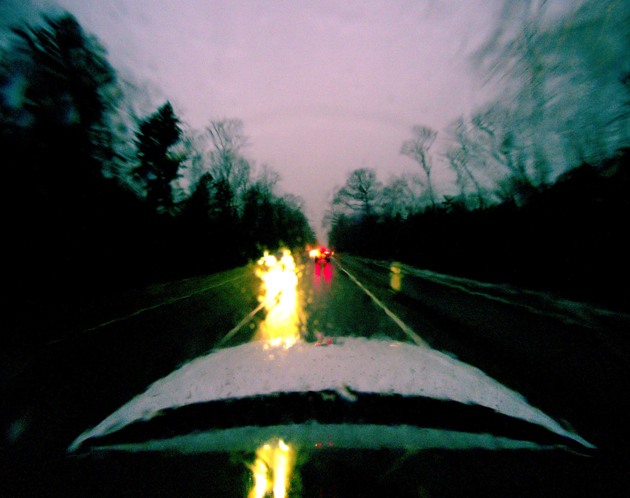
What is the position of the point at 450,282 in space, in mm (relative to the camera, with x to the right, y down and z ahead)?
(5960, 1581, 10708)

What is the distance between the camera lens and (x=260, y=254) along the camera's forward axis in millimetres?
48008

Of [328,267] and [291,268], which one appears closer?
[291,268]

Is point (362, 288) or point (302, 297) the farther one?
point (362, 288)

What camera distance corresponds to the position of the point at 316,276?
84.9ft

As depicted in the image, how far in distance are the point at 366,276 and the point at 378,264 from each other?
417 cm

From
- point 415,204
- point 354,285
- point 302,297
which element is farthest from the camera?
point 415,204

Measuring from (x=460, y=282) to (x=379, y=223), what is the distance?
3362 centimetres

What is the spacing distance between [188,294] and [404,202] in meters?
20.6

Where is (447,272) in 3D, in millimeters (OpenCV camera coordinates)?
(8622, 1683, 15858)

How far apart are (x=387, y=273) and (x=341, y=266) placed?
11.2 meters

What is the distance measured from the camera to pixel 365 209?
72.8 meters

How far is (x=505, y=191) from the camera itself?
1780cm

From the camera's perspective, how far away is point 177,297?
27.3 feet

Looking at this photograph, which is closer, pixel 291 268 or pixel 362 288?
pixel 362 288

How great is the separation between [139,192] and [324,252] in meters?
16.8

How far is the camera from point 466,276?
13599 mm

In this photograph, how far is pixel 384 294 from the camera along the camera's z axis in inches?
322

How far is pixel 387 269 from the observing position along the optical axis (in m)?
8.55

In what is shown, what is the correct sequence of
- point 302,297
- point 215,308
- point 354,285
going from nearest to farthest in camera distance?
point 215,308 < point 302,297 < point 354,285

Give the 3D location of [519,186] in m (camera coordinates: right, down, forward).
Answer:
(15.12, -4.58, 17.80)

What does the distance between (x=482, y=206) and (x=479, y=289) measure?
41.2 m

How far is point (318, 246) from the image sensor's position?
26132 mm
